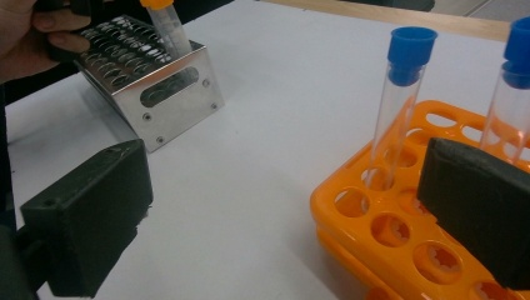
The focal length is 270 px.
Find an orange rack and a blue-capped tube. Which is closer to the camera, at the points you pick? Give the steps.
Orange rack: at (380, 233), depth ~ 13.6 cm
Blue-capped tube: at (413, 39), depth ~ 10.0 cm
Depths: 10.0 < 13.6
Closer to the camera: blue-capped tube
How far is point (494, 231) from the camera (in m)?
0.064
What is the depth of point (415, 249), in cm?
12.2
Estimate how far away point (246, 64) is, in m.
0.382
